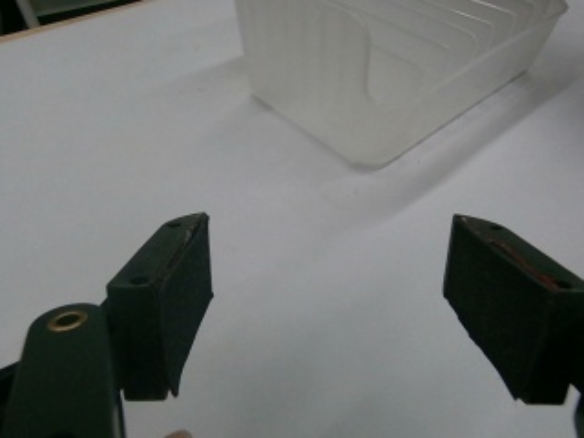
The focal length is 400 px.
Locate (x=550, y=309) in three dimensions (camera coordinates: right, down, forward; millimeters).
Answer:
(44, 16, 68)

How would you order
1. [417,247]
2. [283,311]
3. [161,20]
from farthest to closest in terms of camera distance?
[161,20] > [417,247] > [283,311]

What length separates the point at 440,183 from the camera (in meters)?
0.243

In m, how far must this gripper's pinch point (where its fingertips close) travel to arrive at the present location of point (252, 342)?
0.082

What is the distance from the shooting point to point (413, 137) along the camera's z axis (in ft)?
0.822

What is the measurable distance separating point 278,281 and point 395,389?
7.1cm

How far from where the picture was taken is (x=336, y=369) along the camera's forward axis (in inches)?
6.63

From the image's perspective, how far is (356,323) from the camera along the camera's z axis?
0.597 ft

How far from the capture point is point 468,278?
0.092m

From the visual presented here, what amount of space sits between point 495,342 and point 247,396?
0.109 metres

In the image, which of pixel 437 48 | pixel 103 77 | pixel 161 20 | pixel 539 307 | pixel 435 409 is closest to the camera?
pixel 539 307

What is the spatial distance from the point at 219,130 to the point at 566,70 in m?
0.301

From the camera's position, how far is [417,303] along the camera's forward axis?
190 mm

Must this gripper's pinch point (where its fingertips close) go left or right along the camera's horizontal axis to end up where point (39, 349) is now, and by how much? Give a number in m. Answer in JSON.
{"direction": "left", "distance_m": 0.046}

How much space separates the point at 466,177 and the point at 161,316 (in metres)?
0.227

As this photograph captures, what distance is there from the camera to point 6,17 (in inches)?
54.72

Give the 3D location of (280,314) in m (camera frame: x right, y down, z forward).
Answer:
(-0.006, 0.045, 0.185)

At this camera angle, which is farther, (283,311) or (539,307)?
(283,311)

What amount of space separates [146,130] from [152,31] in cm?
15.2

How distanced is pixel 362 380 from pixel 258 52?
0.669 ft

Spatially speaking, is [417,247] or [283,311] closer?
[283,311]

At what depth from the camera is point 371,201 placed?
0.232 meters

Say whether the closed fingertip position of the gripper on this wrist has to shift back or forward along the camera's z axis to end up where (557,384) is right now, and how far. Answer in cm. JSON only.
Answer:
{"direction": "back", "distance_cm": 4.2}

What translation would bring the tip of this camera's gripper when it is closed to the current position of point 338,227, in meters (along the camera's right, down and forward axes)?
(0.017, -0.003, 0.106)

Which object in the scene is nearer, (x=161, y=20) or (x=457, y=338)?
(x=457, y=338)

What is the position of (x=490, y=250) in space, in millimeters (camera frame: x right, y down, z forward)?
(42, 7, 84)

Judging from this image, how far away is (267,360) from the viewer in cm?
17.1
